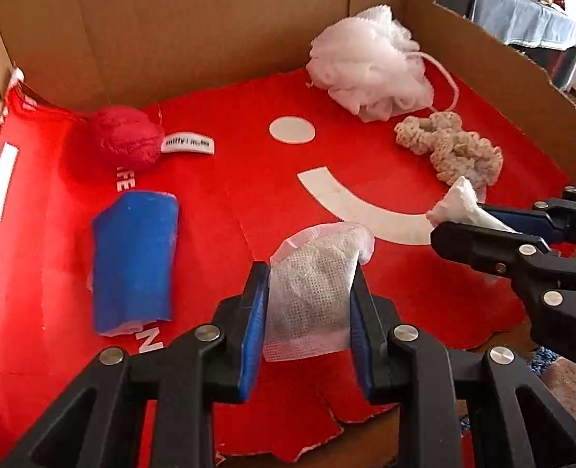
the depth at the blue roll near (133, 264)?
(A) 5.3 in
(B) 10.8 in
A
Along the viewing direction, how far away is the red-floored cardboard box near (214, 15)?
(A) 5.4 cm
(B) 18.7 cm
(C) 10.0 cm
B
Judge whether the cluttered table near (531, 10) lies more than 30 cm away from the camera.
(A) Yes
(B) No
A
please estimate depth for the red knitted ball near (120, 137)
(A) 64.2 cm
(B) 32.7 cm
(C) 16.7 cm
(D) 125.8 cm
C
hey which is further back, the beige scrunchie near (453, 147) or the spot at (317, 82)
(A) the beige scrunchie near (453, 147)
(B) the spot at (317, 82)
B
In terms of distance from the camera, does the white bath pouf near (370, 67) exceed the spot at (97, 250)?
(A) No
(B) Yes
B
